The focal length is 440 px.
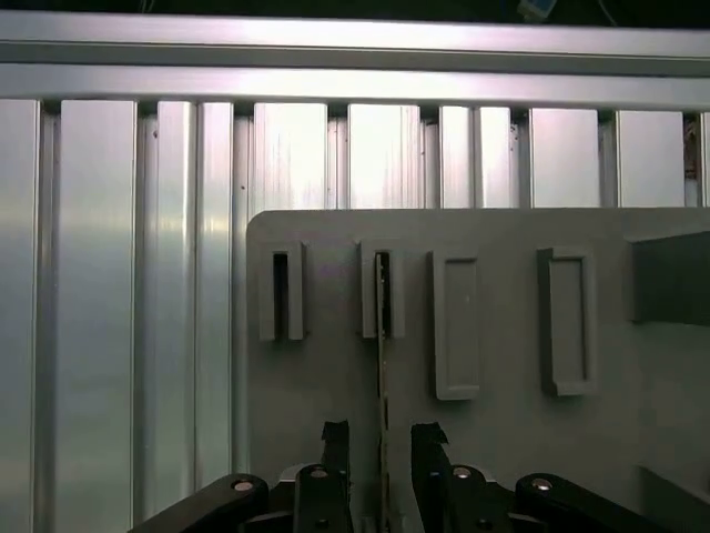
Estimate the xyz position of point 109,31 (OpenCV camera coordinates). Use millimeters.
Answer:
(-102, -100, 181)

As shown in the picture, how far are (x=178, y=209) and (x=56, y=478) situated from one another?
0.392 feet

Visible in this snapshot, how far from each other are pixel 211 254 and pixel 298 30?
0.103 metres

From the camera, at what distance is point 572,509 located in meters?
0.097

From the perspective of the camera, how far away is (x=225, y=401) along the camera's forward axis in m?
0.181

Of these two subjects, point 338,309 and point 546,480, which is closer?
point 546,480

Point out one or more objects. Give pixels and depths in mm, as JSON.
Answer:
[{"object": "ribs", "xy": [111, 333], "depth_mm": 179}]

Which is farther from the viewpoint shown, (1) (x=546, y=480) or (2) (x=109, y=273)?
(2) (x=109, y=273)

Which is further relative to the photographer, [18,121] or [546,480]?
[18,121]

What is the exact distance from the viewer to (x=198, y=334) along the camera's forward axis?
0.182 metres

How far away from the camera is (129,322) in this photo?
17.9 cm

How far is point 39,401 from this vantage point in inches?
6.95

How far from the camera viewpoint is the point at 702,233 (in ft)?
0.489

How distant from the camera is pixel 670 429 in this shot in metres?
0.182

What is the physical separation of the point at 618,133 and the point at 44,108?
0.814 feet

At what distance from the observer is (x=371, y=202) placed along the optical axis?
0.610 ft

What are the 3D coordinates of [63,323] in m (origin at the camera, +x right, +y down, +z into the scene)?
(-0.119, 0.021, 0.178)

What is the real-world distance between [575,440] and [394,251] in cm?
11.1
